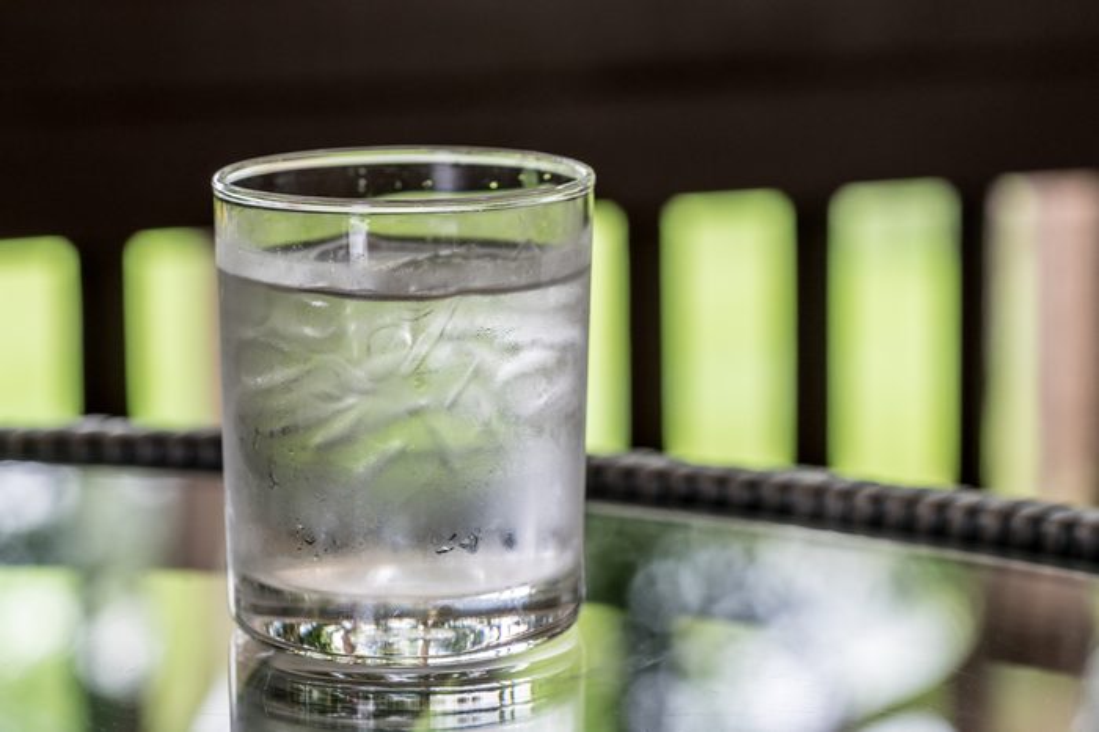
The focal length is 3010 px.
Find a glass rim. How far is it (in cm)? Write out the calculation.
Location: (405, 157)
Edges: (211, 183), (594, 176)
Span in the image = sqrt((594 - 211)^2 + (183 - 176)^2) = 383 px
Physical span ≈ 8.2 cm
Depth = focal length * physical span / span in the image = 3010 * 8.2 / 383 = 64.4 cm
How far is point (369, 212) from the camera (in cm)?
59.7
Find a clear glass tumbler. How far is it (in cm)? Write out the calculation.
Location: (402, 398)
Edges: (402, 148), (402, 666)
Span in the image = 666 - 148 = 518 px
Physical span ≈ 10.5 cm
Depth = focal length * physical span / span in the image = 3010 * 10.5 / 518 = 61.0 cm
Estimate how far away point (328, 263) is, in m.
0.605
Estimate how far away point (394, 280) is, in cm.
60.2
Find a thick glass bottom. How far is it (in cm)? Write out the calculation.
Location: (408, 622)
Edges: (239, 622), (575, 619)
Span in the image = sqrt((575 - 239)^2 + (622 - 619)^2) = 336 px
Physical span ≈ 6.8 cm
Depth = focal length * physical span / span in the image = 3010 * 6.8 / 336 = 60.9 cm
